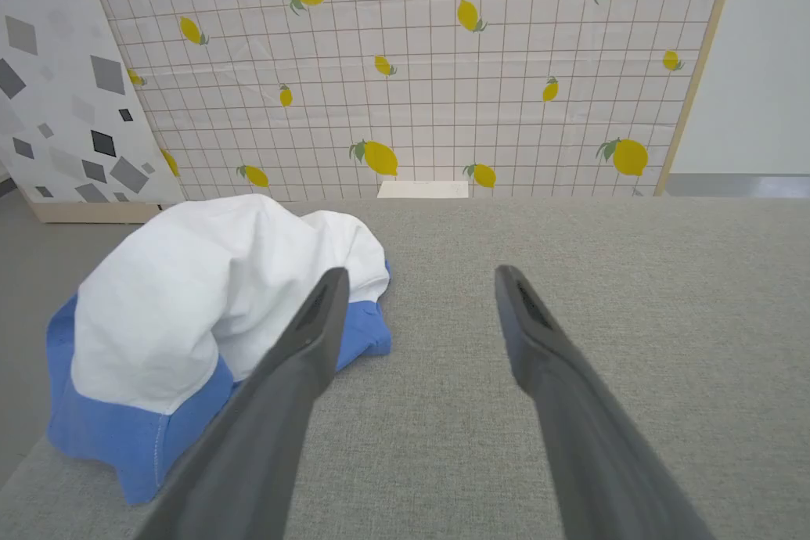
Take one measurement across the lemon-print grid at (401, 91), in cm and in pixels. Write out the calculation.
Physical span ~ 126.2 cm
Edge pixels: (138, 91), (685, 91)
Span in pixels = 685 - 138 = 547 px
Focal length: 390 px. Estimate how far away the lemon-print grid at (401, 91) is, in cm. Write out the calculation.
Distance = focal length * physical span / span in pixels = 390 * 126.2 / 547 = 90.0 cm
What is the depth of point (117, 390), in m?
0.200
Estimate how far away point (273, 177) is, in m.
1.048
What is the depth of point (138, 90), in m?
0.929
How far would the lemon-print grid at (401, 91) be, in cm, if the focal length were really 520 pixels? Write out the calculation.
Distance = focal length * physical span / span in pixels = 520 * 126.2 / 547 = 120.0 cm
